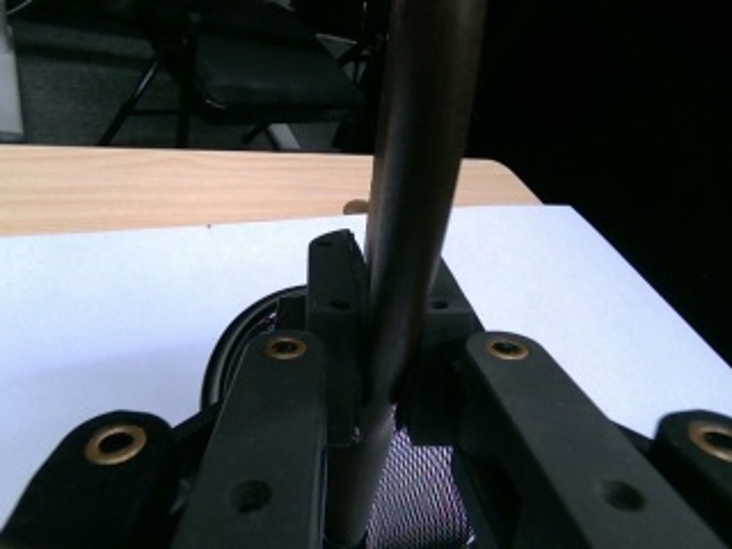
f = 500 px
Guess how far the surface at (271, 30) is from the lens. No need to be exact.
Answer: about 1.04m
Which would the camera see as farther away: the surface at (467, 419) or the surface at (547, 158)?
Answer: the surface at (547, 158)
In this picture, how far from the camera is the surface at (673, 424)? No need to be exact.
Answer: about 0.06m
what is distance of the surface at (275, 232) to the camera
No need to be exact.
Answer: about 0.32m
Has the surface at (133, 53) got more than 3m of space between it and the camera?
Answer: no
is the surface at (554, 186) further away than 2m from cam
Answer: no
